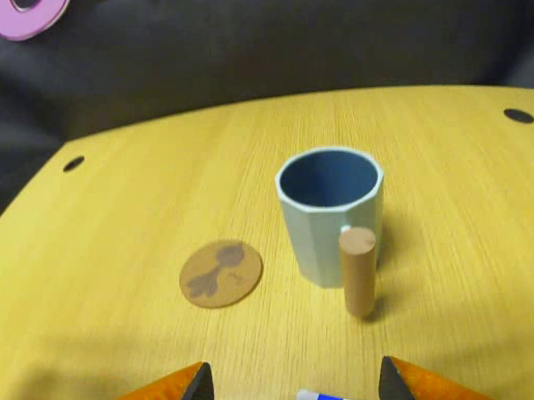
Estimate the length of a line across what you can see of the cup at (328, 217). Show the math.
Physical size ~ 6.4 cm
Edge pixels: (284, 217), (379, 217)
Size in the image = 379 - 284 = 95 px
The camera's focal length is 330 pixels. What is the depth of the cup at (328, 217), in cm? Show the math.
Depth = focal length * physical size / size in the image = 330 * 6.4 / 95 = 22.2 cm
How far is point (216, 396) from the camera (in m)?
0.215
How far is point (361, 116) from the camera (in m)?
0.507
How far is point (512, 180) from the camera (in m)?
0.330
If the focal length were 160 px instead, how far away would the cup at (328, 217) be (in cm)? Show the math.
Depth = focal length * physical size / size in the image = 160 * 6.4 / 95 = 10.8 cm
